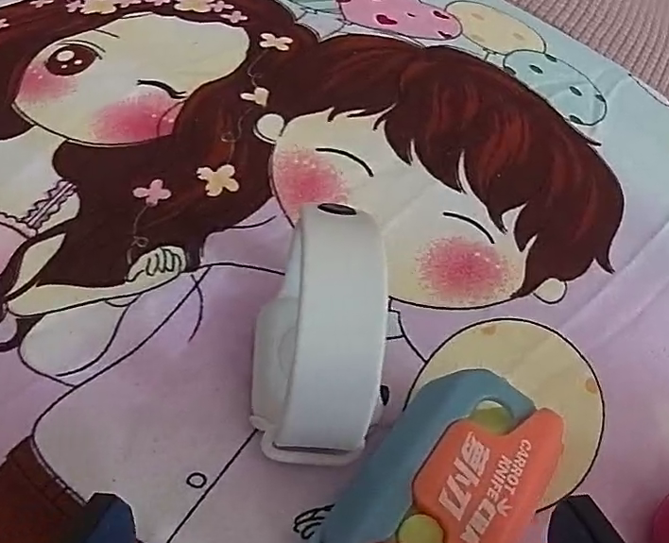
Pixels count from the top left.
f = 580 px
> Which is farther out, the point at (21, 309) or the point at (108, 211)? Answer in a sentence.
The point at (108, 211) is the more distant one.
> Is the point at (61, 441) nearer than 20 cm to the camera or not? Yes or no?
yes
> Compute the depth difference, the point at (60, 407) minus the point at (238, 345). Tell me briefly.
Just about -2.3 cm.
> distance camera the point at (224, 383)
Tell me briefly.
About 14.6 cm from the camera.
